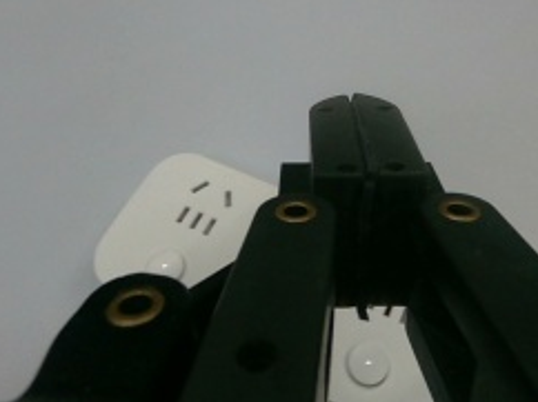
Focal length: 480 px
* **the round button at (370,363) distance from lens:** 17 cm
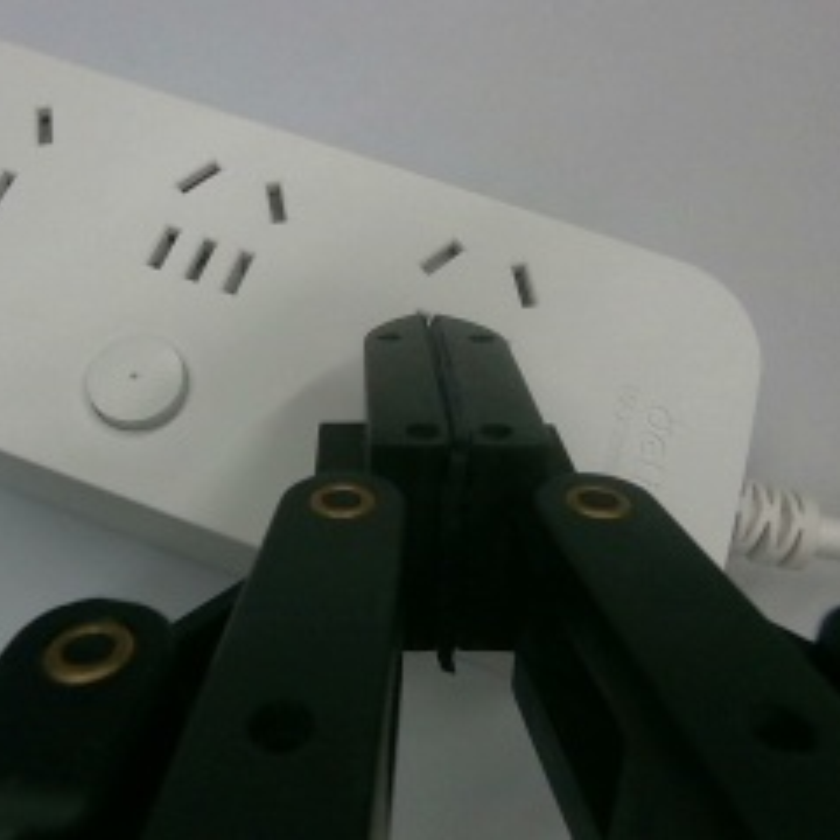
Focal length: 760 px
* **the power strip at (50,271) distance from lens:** 12 cm
